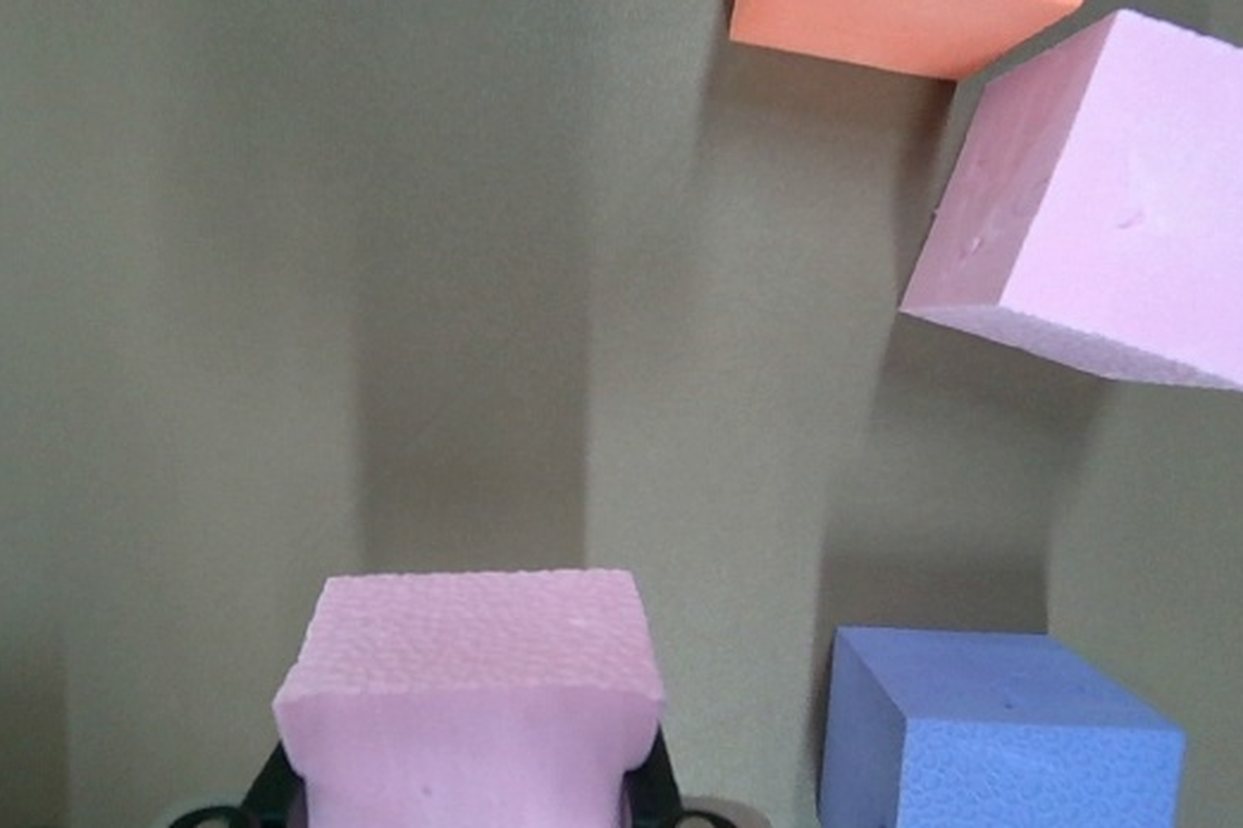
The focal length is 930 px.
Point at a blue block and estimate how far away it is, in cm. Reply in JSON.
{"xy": [991, 750], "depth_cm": 20.4}
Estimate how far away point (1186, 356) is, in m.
0.19
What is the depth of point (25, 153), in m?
0.25
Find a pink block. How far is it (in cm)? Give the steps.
Position in the image: (466, 714)
Edges: (306, 783), (619, 783)
Size in the image = 619 - 306 = 313 px
Actual size ≈ 4.5 cm
Depth = focal length × actual size / size in the image = 930 × 4.5 / 313 = 13.4 cm
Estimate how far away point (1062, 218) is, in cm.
18.7
